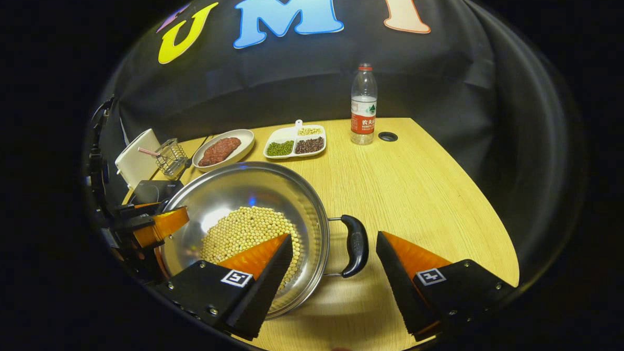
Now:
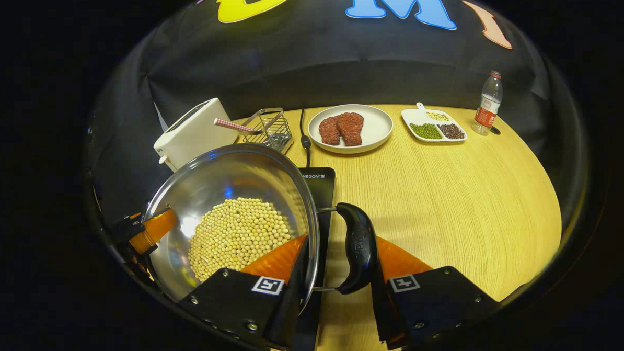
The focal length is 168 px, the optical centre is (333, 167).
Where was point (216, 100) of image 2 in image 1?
[150, 130]
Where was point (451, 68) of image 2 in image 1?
[334, 76]
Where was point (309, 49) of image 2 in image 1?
[208, 85]
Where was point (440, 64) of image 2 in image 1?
[320, 75]
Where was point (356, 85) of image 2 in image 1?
[244, 110]
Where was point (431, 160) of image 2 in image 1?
hidden
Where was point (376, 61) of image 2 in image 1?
[256, 87]
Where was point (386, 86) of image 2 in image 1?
[268, 108]
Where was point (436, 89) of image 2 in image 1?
[319, 103]
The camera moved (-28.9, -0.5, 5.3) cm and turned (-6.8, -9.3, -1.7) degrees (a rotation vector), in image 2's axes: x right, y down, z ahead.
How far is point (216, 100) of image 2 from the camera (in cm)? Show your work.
Same point in image 1: (150, 130)
Lens distortion: too large to triangulate
Depth by eye ≈ 33.4 cm
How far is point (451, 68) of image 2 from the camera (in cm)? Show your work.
Same point in image 1: (334, 76)
Lens distortion: too large to triangulate
Depth by eye ≈ 33.7 cm
